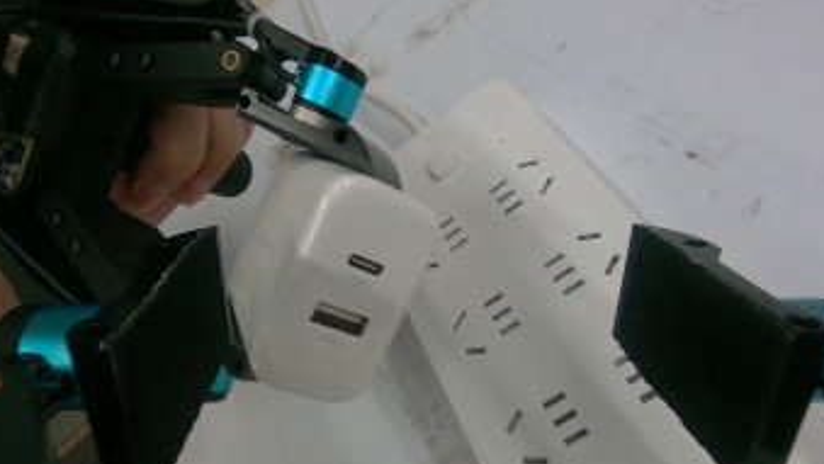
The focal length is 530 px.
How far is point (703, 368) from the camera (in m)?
0.09
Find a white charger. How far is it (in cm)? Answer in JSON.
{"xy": [336, 251], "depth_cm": 10.5}
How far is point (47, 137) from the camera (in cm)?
14.6
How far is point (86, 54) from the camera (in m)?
0.14
